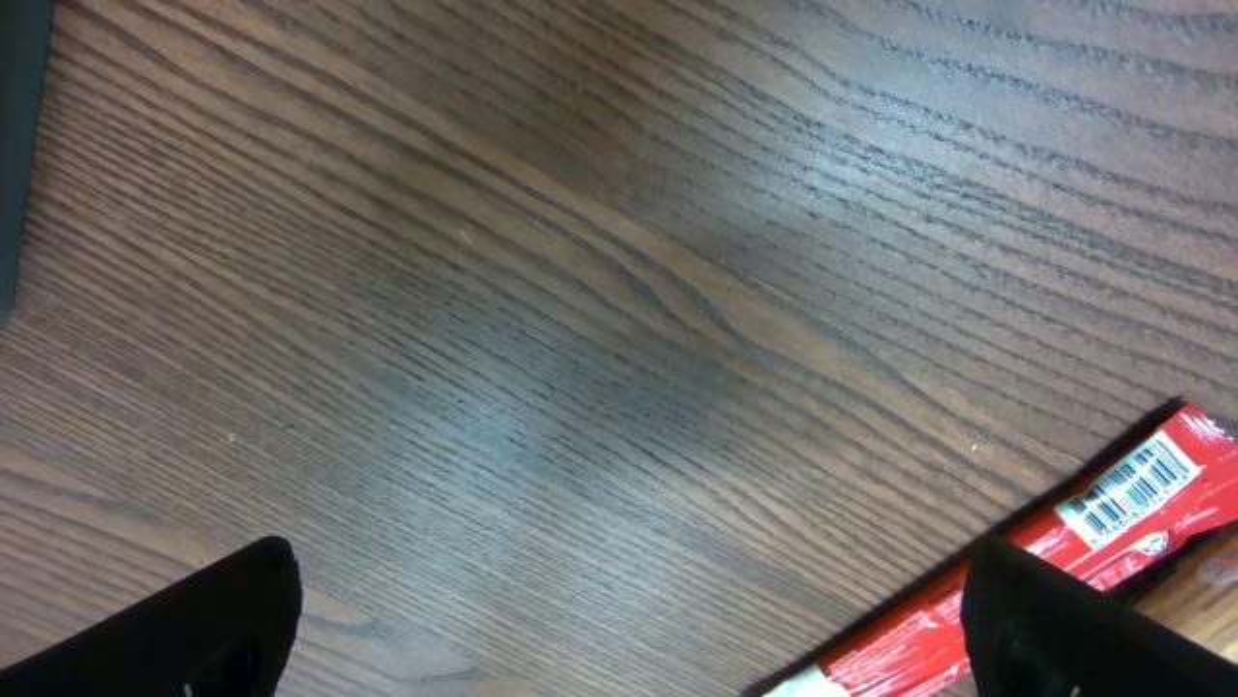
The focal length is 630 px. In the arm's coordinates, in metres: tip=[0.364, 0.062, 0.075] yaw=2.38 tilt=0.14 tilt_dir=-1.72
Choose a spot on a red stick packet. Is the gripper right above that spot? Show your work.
Red stick packet: at (1157, 500)
Going straight down, the gripper lands at: (642, 372)
Offset right in the picture ≈ 0.137 m
Offset up in the picture ≈ -0.027 m
Picture right, in the arm's axes = (cos(yaw), sin(yaw)) = (cos(2.38), sin(2.38)) = (-0.724, 0.690)
Picture up, in the arm's axes = (-sin(yaw), cos(yaw)) = (-0.690, -0.724)
Move = offset right × picture right + offset up × picture up = 0.137 × (-0.724, 0.690) + (-0.027) × (-0.690, -0.724) = (-0.081, 0.114) m
Goal = tip + move = (0.364, 0.062) + (-0.081, 0.114) = (0.283, 0.176) m
Distance to move = √((-0.081)² + 0.114²) = 0.140 m
Lined up (within 0.02 m)? 0.140 ≥ 0.02, so no
